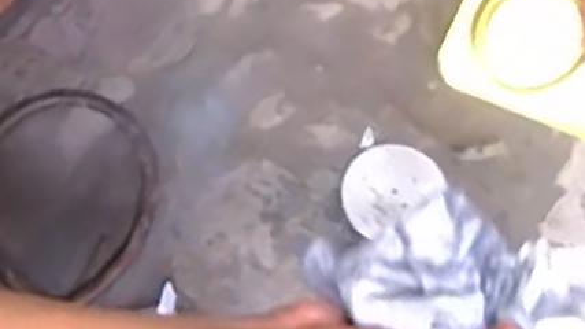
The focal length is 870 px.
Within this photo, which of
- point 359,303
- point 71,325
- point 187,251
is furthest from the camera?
point 187,251

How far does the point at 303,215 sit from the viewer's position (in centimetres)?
67.2

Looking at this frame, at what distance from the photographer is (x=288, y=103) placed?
2.285 feet

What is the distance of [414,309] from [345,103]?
0.30 meters

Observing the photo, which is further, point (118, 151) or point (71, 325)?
point (118, 151)

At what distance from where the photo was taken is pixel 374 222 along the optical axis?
2.130 feet

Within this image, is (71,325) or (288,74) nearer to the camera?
(71,325)

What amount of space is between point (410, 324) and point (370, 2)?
398 mm

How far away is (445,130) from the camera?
683mm

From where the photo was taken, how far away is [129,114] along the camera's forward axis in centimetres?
70.5

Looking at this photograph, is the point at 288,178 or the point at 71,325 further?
the point at 288,178

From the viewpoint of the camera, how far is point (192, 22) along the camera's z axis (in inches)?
28.70

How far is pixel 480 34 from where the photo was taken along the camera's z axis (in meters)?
0.42

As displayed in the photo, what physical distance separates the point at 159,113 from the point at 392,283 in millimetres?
344

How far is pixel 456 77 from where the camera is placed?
1.417 ft

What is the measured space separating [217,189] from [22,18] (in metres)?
0.20

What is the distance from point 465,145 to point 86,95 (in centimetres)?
30.6

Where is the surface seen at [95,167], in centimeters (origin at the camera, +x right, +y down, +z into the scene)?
(-15.9, 0.3, 69.7)

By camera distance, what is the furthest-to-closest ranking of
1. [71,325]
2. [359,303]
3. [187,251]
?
[187,251], [359,303], [71,325]

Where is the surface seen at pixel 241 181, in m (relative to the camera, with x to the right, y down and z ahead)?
(-0.040, 0.013, 0.687)

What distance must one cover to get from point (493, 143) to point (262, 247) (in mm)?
196

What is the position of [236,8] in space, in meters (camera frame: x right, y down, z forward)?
(-0.047, -0.131, 0.731)

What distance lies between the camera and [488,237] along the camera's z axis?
1.493 ft
